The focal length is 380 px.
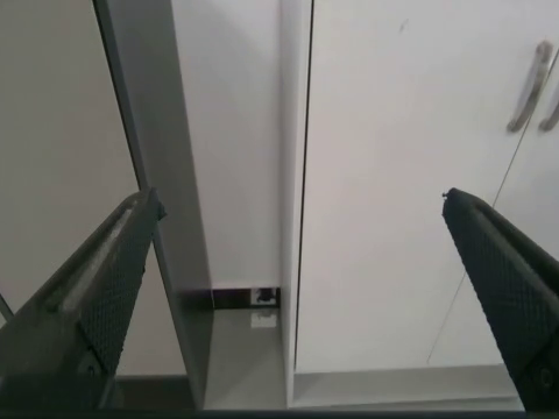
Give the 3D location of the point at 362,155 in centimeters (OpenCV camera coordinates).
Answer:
(9.1, -6.0, 42.5)

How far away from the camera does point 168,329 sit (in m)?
0.585

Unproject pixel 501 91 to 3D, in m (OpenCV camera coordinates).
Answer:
(0.229, -0.122, 0.394)

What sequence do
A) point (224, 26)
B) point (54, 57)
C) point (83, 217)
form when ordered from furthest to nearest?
point (224, 26) → point (83, 217) → point (54, 57)

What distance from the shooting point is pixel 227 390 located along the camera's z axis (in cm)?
78.3

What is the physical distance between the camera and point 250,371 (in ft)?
2.671

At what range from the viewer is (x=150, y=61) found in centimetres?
43.9

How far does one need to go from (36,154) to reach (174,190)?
0.614 ft

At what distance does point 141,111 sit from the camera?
0.399m

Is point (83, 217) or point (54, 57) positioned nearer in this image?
point (54, 57)

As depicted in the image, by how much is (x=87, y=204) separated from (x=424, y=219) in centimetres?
41.4

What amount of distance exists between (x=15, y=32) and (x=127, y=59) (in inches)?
3.65

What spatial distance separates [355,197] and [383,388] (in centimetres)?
52.7

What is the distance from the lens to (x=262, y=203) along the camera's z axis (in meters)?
0.786

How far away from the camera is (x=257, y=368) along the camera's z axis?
0.821 metres

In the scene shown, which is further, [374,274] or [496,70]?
[374,274]

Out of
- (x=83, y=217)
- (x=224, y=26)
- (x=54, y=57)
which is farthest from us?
(x=224, y=26)

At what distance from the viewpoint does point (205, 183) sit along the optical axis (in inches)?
29.45

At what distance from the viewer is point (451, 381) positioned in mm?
809

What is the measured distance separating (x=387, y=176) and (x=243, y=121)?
1.074 ft

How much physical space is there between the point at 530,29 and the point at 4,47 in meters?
0.487

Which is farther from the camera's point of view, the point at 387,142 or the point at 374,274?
the point at 374,274

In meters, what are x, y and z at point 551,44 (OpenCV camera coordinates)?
(0.262, -0.159, 0.368)
